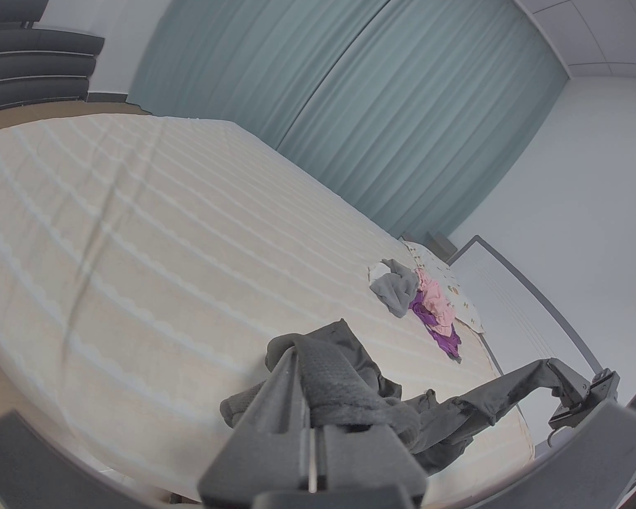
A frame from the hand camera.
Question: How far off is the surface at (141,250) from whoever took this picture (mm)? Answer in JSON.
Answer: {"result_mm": 267}

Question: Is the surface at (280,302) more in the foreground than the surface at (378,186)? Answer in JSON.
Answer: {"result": true}

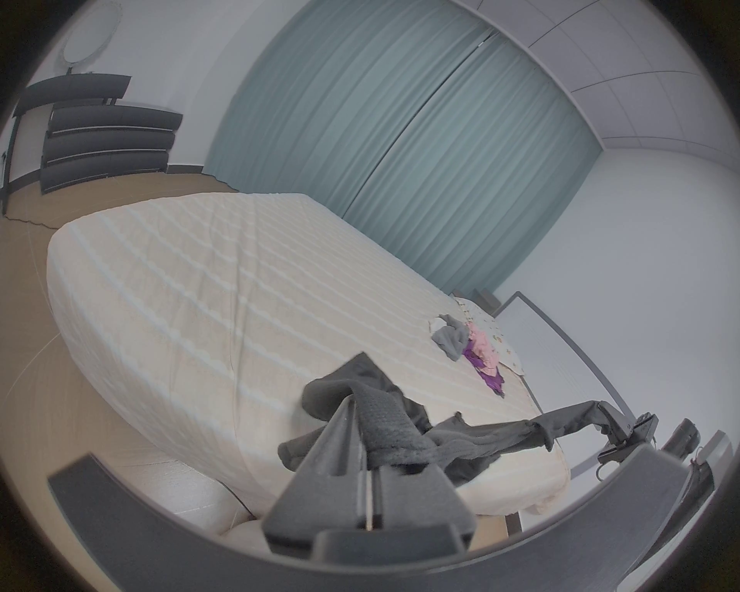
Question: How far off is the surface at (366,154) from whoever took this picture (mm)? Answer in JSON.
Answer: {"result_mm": 1461}

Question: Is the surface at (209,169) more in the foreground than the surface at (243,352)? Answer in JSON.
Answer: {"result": false}

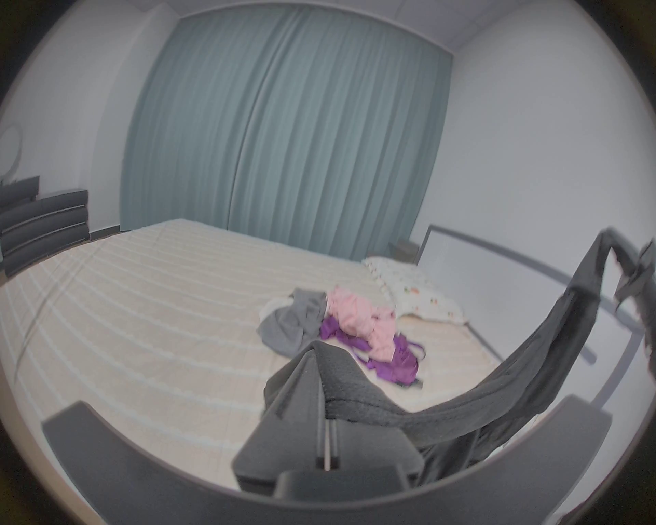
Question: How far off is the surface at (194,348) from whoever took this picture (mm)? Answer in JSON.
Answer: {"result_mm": 320}

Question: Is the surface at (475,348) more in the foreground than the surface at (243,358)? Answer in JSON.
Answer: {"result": false}

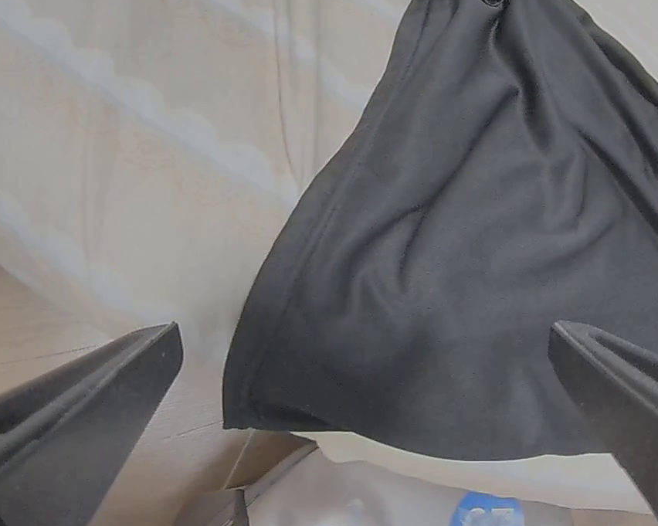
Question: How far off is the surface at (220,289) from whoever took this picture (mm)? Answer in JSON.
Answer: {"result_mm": 167}

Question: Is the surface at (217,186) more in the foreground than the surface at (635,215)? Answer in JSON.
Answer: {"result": true}

